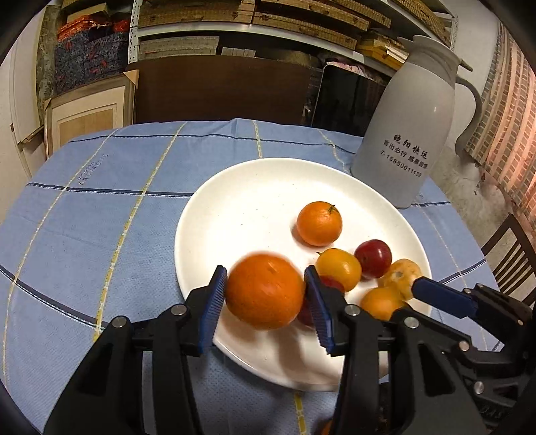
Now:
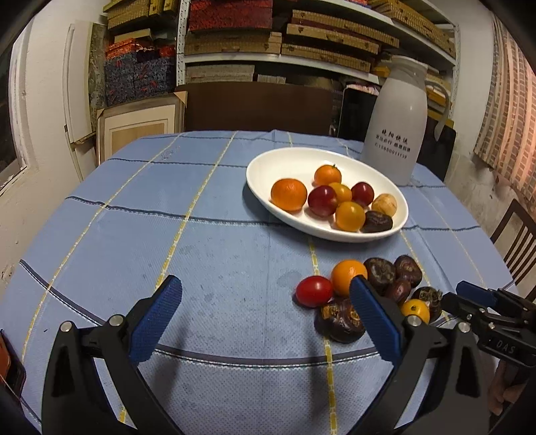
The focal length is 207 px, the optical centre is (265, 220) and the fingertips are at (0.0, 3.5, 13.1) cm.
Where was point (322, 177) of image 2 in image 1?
[312, 228]
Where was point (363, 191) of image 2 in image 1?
[377, 259]
